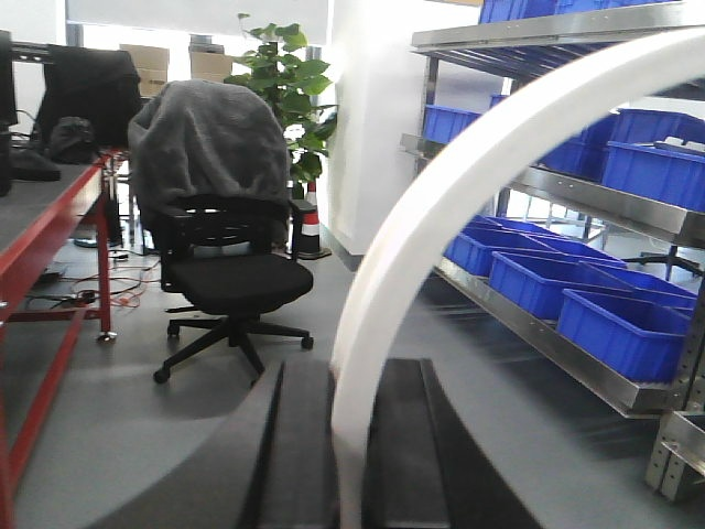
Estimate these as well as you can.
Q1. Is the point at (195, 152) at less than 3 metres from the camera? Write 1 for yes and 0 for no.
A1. 1

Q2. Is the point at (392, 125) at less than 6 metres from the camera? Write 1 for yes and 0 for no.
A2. 1

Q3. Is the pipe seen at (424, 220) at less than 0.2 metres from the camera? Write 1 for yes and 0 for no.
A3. 1

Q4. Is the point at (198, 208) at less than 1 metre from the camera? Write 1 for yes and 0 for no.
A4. 0

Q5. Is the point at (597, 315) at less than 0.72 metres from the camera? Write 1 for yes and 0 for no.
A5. 0

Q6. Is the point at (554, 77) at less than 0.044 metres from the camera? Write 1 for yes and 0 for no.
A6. 0

